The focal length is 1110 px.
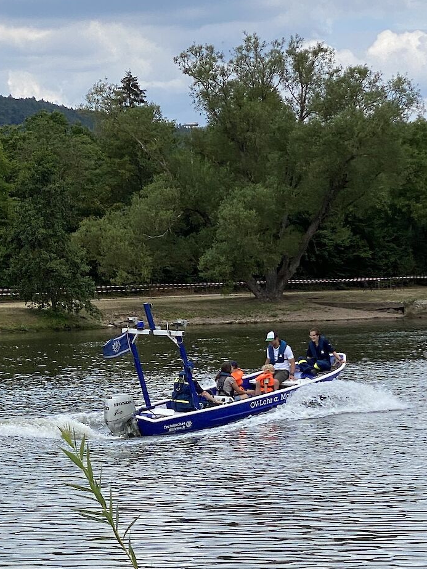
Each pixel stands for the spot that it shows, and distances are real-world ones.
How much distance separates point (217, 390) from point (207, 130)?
44.8 meters

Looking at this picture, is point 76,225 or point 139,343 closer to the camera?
point 139,343

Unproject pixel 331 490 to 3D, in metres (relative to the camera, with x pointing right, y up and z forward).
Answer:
(2.02, -3.53, 19.01)

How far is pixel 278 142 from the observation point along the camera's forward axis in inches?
2752

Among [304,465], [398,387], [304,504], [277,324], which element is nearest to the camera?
[304,504]

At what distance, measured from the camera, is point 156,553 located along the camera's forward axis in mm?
14838

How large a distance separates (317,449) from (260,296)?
157ft

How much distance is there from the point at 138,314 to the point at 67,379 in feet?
90.8

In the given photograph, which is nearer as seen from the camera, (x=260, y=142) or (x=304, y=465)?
(x=304, y=465)

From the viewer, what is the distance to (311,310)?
68.2 meters

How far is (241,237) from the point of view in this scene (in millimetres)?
65726

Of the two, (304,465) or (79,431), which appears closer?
(304,465)

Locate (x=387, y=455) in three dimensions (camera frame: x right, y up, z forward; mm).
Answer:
(3521, -3465, 22556)

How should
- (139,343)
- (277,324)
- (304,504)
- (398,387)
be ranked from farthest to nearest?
(277,324) → (139,343) → (398,387) → (304,504)

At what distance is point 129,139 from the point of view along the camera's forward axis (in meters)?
78.3

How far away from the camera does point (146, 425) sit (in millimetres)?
26154

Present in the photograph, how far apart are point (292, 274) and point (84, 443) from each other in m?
71.1

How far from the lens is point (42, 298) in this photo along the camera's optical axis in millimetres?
61981

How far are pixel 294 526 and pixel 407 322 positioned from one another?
48.5 meters

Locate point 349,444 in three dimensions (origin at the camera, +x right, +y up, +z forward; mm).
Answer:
(2956, -3484, 24152)

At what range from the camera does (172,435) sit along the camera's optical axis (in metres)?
26.7

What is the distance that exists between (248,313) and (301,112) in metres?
13.4

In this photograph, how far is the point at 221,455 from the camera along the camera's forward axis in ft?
77.0
